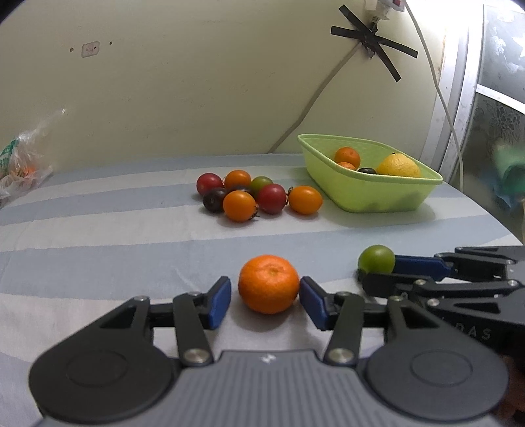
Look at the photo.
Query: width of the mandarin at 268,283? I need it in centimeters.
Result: 3.6 centimeters
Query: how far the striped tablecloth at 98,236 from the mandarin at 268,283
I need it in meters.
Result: 0.188 meters
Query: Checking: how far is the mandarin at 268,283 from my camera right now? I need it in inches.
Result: 5.2 inches
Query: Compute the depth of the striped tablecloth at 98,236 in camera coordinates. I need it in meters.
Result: 0.205 meters
